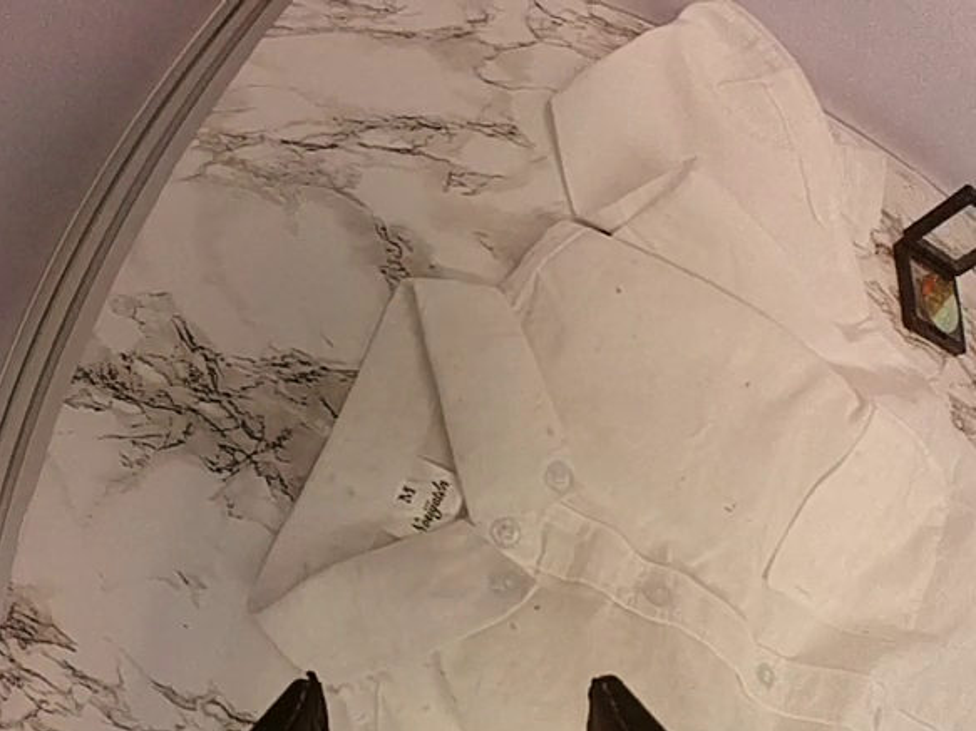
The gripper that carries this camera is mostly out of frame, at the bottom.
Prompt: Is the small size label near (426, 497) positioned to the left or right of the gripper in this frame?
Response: Left.

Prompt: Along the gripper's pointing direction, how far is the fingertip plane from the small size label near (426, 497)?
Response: 132 millimetres.

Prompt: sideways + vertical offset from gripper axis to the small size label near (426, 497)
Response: 12 millimetres left, 40 millimetres down.

